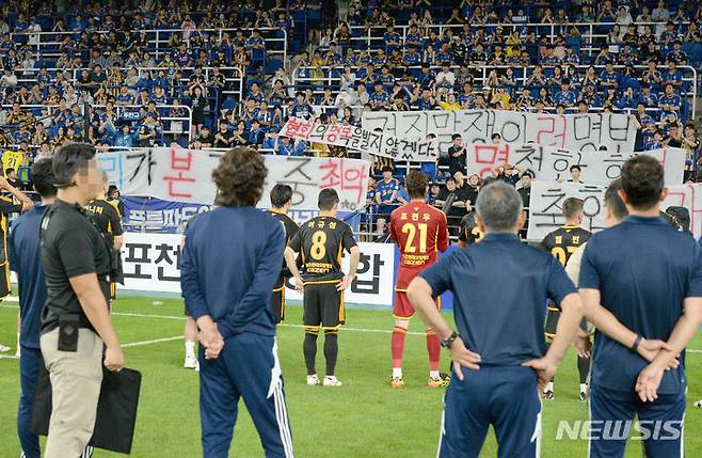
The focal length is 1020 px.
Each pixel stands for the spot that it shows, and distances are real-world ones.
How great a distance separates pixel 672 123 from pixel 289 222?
486 inches

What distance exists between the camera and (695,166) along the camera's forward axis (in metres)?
21.0

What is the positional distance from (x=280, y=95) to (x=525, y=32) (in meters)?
6.65

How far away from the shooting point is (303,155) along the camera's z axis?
77.7 ft

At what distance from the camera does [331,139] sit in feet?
71.6

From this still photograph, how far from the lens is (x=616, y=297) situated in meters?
5.07

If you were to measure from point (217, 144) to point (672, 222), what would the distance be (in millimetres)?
16499

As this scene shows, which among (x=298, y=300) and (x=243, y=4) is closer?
(x=298, y=300)

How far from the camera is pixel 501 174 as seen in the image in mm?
20062

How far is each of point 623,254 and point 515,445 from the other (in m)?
1.08

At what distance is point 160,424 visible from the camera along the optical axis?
8.86 m

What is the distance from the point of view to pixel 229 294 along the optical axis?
18.0 feet

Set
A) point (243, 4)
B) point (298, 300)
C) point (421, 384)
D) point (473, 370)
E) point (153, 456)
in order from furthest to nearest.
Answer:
point (243, 4) > point (298, 300) > point (421, 384) > point (153, 456) > point (473, 370)

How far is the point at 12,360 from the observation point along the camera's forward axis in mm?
12086

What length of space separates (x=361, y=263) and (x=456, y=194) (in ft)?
9.59

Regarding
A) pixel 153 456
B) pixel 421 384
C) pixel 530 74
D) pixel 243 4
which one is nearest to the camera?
pixel 153 456

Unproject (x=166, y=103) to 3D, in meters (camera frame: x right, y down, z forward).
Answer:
(-5.09, -3.48, 28.17)

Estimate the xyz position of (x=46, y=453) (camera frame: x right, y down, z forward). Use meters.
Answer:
(-1.61, 1.19, 5.39)

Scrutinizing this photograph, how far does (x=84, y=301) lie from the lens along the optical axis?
5.20 m

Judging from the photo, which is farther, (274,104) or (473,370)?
(274,104)

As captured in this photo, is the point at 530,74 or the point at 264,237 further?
the point at 530,74

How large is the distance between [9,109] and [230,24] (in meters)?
7.06

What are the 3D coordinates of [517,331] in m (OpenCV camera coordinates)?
(0.80, 0.49, 4.85)
